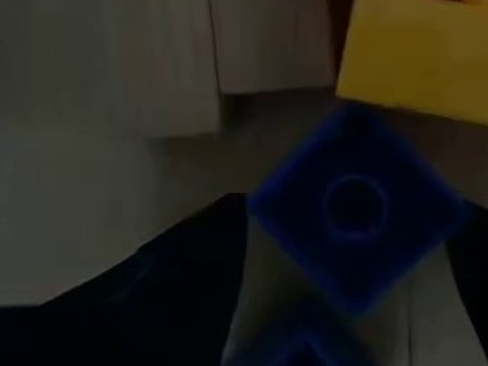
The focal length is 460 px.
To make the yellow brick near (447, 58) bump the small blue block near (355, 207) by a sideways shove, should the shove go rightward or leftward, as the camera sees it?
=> leftward
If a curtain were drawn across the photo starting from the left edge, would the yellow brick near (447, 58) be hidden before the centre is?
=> no
